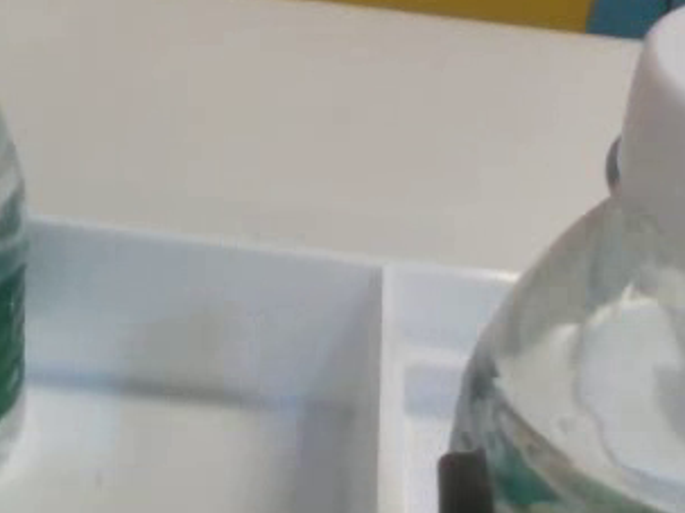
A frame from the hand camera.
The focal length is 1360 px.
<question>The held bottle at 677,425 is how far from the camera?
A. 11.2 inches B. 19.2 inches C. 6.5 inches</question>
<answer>C</answer>
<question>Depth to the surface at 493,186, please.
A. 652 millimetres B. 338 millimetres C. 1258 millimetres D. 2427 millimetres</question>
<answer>A</answer>
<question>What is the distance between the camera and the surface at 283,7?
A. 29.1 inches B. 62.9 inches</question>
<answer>A</answer>
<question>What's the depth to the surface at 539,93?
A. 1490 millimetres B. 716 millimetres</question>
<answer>B</answer>
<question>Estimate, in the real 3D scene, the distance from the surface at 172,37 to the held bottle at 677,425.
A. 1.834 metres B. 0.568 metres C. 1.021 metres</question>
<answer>B</answer>
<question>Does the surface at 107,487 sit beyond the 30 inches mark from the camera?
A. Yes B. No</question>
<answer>B</answer>
